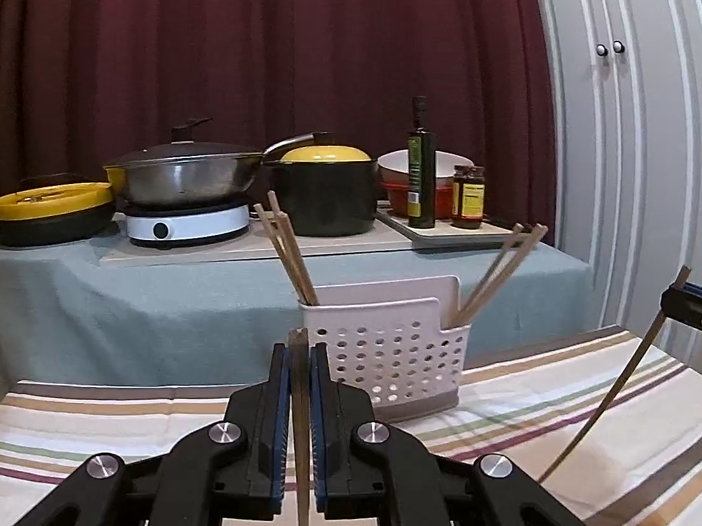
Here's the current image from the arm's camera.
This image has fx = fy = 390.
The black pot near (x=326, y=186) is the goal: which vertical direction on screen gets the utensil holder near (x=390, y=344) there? Up
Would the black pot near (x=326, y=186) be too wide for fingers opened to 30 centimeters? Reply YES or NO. NO
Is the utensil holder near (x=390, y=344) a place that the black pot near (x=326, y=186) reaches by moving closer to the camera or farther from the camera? Closer
